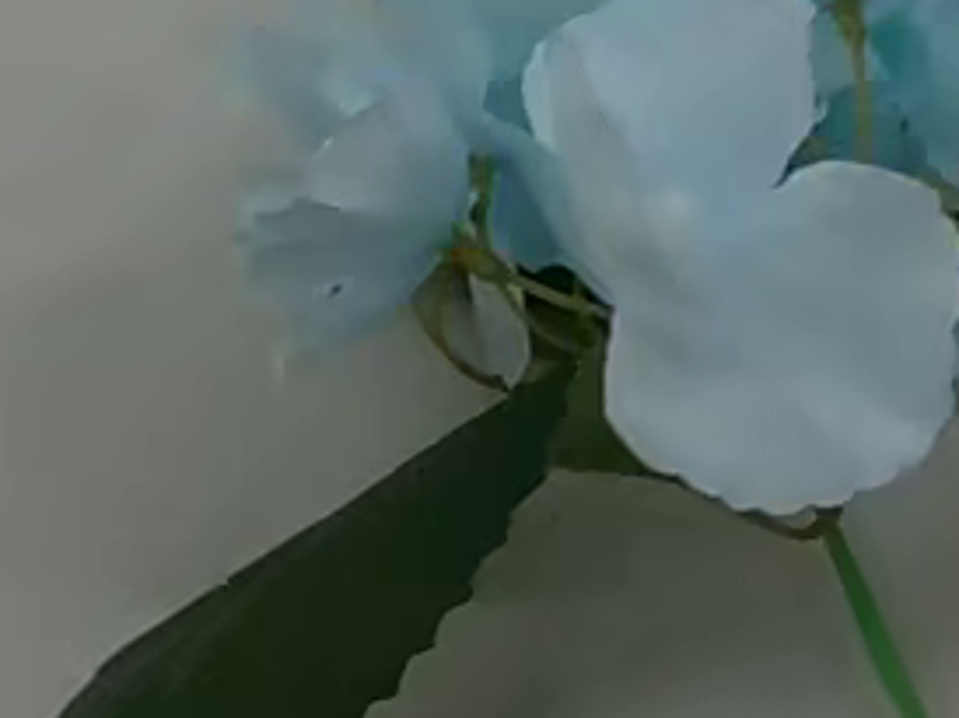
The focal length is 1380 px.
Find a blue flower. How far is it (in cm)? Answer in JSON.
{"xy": [750, 327], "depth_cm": 14.6}
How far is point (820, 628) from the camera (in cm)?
24.2
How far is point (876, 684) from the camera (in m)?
0.244
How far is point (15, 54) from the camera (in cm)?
21.6
